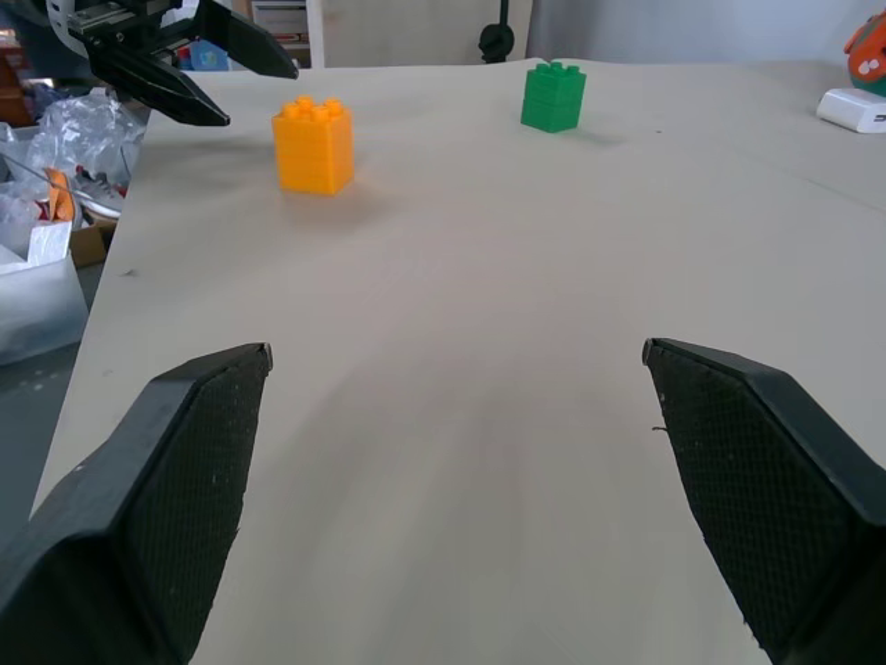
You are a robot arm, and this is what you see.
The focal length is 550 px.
Input: Not the length, the width: how wide is the green cube at 555,86? Tell me briefly.
Output: That'd be about 4.2 centimeters.
Input: Where along the depth axis is the green cube at 555,86, counting from the camera? Tell me briefly.
Output: Roughly 39.3 centimeters.
